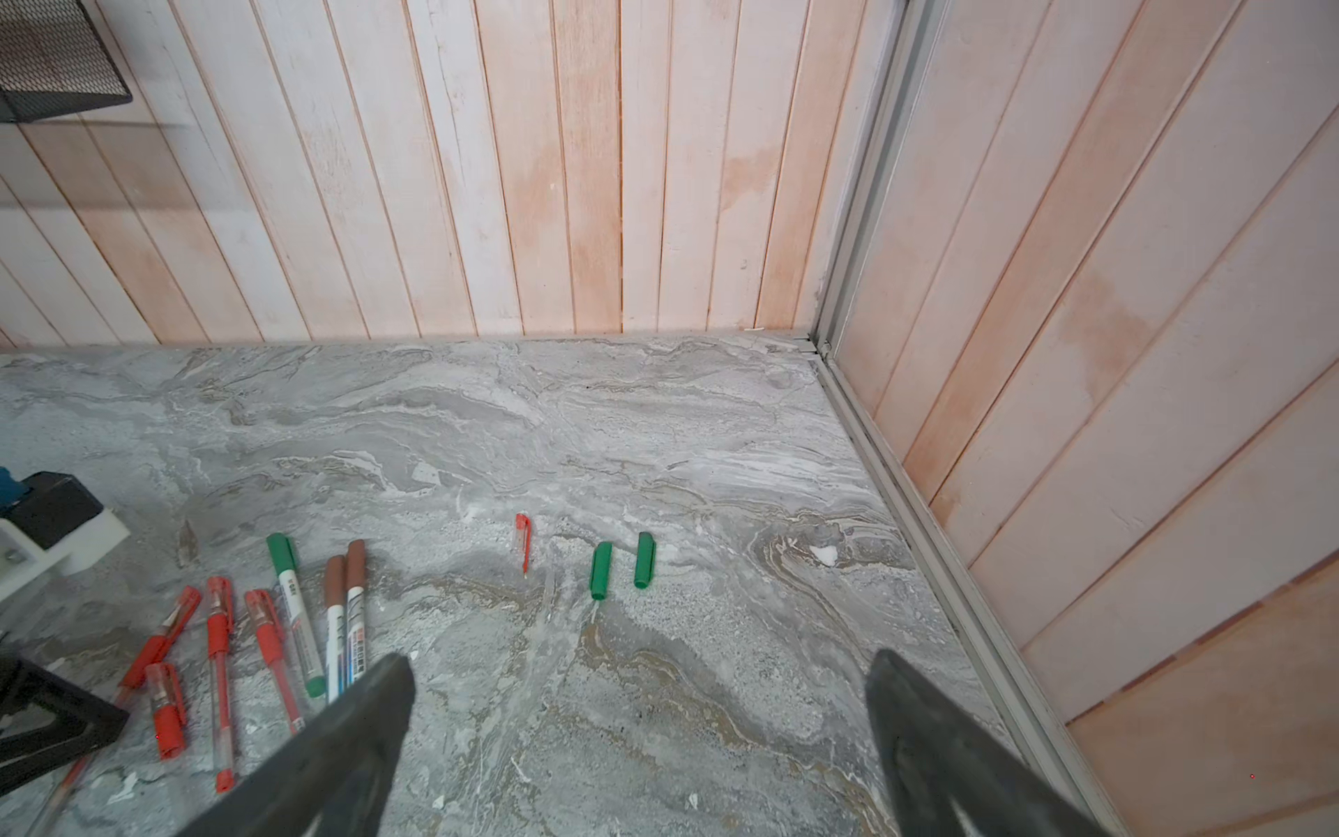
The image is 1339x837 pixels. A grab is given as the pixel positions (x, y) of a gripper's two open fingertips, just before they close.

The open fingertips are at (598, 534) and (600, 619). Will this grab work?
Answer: Yes

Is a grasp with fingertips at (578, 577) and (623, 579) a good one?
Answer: Yes

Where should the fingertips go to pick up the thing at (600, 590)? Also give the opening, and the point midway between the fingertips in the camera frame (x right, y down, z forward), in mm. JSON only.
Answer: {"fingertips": [[577, 571], [624, 573]], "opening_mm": 36, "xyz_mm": [-28, 117, 362]}

